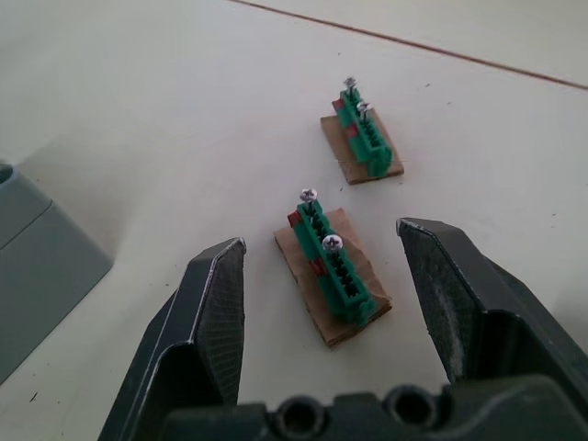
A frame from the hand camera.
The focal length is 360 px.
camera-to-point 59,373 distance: 0.118 m
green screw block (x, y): 332,269
